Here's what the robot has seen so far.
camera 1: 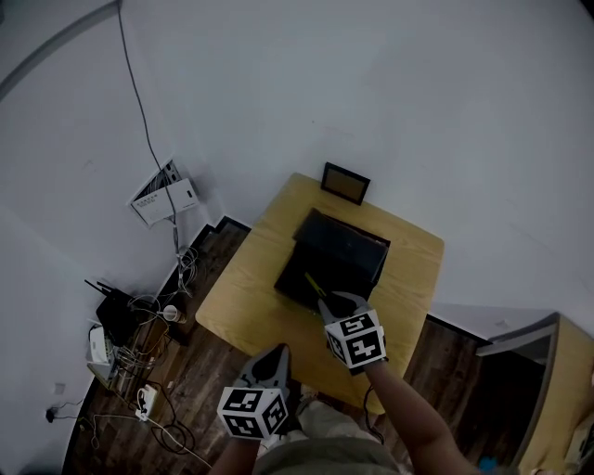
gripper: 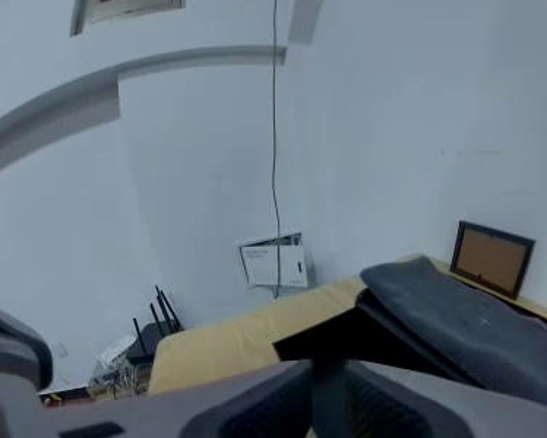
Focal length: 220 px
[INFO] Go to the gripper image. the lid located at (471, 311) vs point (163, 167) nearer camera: the lid located at (471, 311)
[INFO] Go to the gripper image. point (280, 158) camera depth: 95cm
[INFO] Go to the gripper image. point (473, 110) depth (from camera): 28cm
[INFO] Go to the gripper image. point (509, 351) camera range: 9cm
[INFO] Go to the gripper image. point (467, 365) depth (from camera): 11cm
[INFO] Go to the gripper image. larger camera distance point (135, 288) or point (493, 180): point (135, 288)
